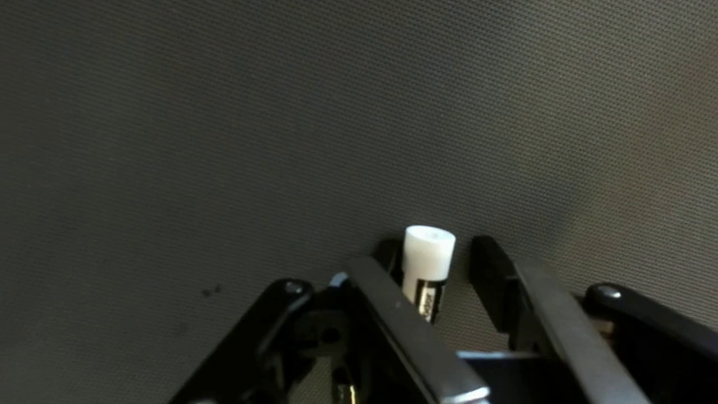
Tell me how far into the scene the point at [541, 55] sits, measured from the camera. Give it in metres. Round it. approx. 0.15 m
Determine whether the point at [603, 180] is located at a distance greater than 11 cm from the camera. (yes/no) yes
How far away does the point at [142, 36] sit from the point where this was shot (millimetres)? approx. 137 mm
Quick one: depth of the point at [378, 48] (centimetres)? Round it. approx. 15 cm
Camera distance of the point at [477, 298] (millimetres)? approx. 166 mm
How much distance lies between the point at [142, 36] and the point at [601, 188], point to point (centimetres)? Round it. approx. 18 cm
